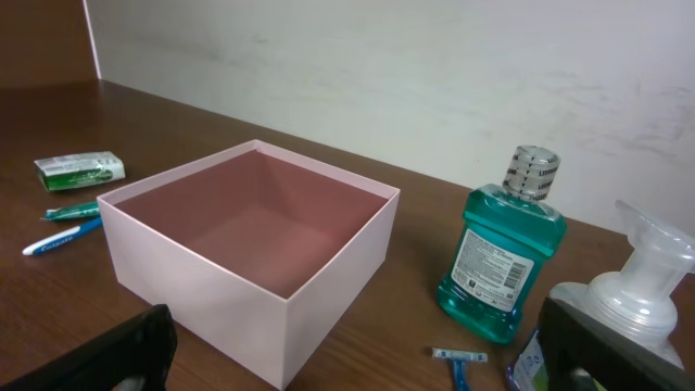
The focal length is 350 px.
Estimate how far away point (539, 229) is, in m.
0.257
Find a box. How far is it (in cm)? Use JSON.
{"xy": [250, 232], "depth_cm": 41.9}
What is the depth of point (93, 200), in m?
0.438
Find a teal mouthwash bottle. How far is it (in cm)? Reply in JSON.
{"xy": [515, 228], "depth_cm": 26.6}
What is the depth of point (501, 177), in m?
0.583
